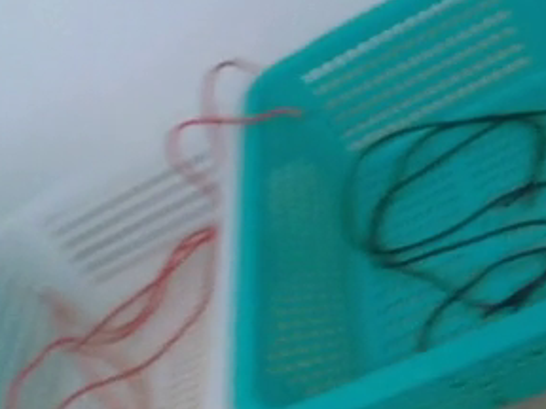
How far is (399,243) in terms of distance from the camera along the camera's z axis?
540mm

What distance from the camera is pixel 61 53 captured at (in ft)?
2.361

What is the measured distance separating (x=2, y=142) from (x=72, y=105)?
8.7 centimetres

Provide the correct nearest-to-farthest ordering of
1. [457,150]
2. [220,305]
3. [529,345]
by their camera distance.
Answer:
1. [529,345]
2. [220,305]
3. [457,150]

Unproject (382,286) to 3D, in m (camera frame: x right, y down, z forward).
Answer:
(0.077, 0.058, 0.519)

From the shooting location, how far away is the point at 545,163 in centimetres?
51.0

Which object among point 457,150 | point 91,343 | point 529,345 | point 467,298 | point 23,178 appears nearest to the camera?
point 529,345

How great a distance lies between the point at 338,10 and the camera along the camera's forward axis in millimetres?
685

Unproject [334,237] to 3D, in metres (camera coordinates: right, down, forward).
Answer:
(0.047, 0.025, 0.556)

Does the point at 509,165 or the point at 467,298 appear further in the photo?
the point at 509,165

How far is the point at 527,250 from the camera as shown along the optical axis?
46.0 centimetres

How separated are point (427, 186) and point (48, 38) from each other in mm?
370

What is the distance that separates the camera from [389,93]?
0.610 metres

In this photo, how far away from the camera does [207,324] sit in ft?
1.953

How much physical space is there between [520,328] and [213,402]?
0.533ft

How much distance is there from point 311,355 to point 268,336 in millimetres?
38

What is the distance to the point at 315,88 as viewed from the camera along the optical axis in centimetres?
61.4

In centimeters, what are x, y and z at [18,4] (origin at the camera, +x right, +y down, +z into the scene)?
(-21.3, -16.9, 68.9)

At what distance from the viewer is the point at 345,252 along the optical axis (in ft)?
1.816

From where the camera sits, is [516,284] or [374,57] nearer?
[516,284]

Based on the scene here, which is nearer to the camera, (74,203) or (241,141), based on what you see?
(241,141)

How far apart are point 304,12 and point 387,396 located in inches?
17.58

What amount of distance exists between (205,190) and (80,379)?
188 mm
